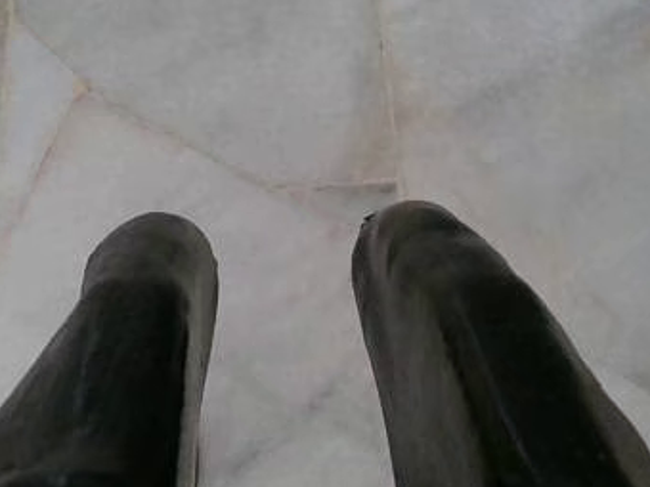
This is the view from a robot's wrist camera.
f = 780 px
How far does the spot at column 480, row 58 lie from the point of view of this shot (centimeters)? Number only.
70.1
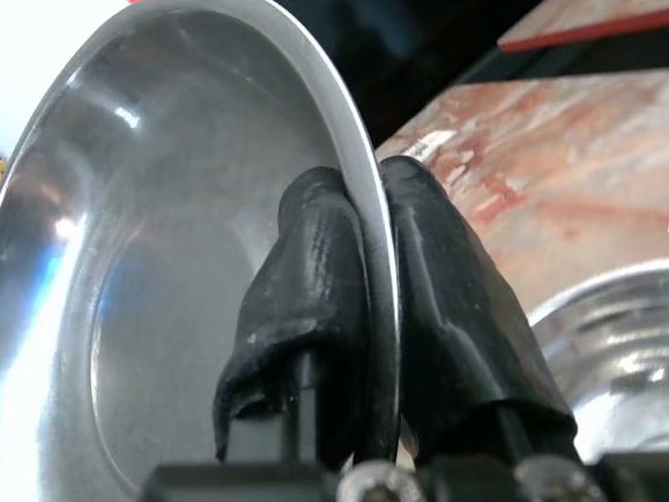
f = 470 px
How far does the spot at column 149, row 19 lie from the point of view of this shot (centimeters)? Number only.
13.0
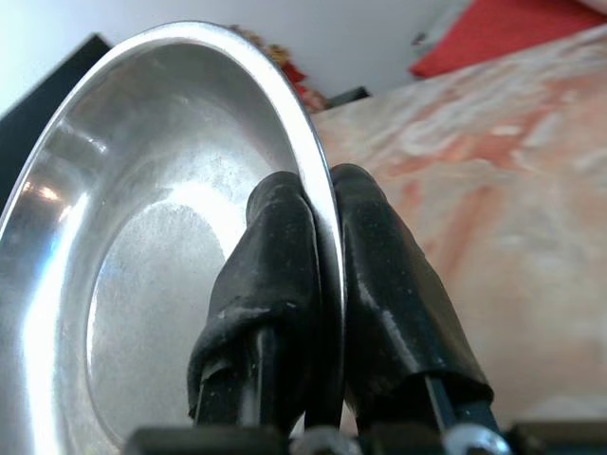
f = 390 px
How far does the spot at column 155, row 45 lie from the point of view of this shot (centimeters)? Number only.
13.1
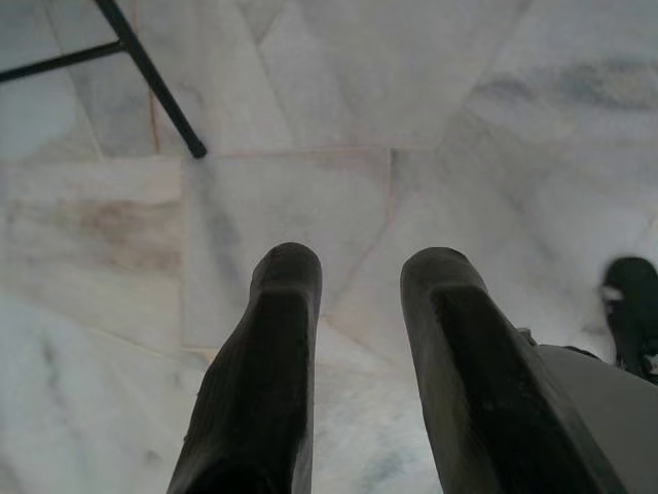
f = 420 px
How far does the spot at column 505, row 269 lie from the point of view of this shot (centimeters)? Number only.
58.3
